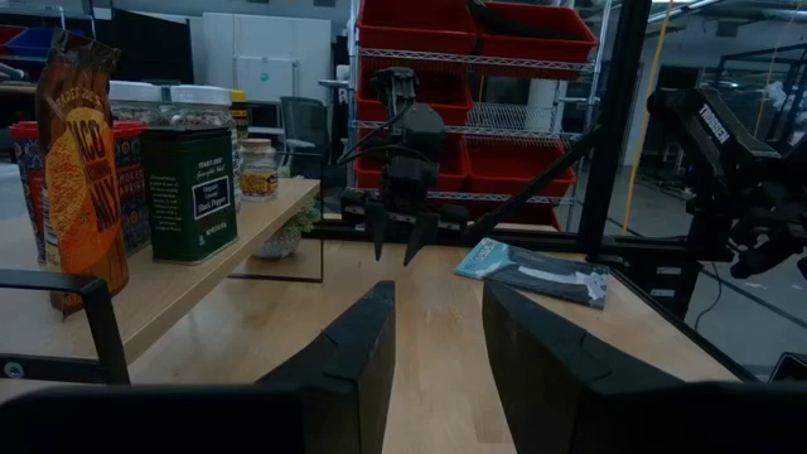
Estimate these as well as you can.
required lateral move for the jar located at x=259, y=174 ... Left.
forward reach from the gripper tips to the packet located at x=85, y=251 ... 3 inches.
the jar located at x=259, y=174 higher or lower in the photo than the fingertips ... Higher.
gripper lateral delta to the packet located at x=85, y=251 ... Left: 6 inches.
